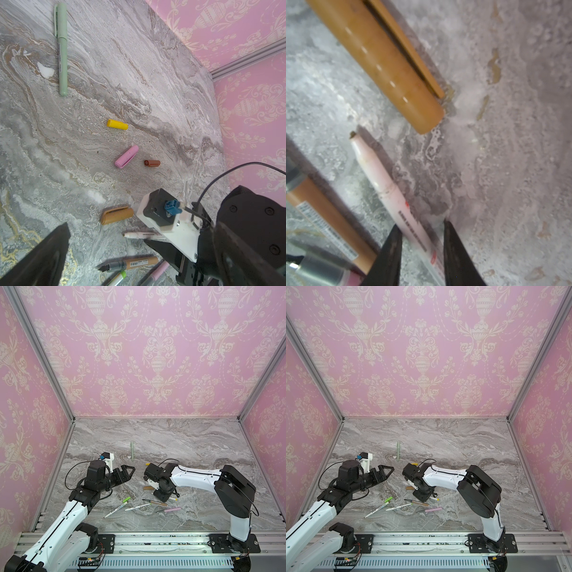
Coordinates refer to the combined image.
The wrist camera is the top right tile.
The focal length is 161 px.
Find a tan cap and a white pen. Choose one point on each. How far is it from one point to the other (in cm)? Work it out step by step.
Tan cap: pixel (380, 56), depth ≈ 5.1 cm
White pen: pixel (389, 189), depth ≈ 7.4 cm
Difference across the image ≈ 4.6 cm
Depth difference = 7.4 - 5.1 = 2.3 cm
Straight-line distance = √(difference across the image² + depth difference²) = √(4.6² + 2.3²) = 5.1 cm
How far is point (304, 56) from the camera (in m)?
0.060
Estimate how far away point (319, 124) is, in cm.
7.0
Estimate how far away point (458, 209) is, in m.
0.090
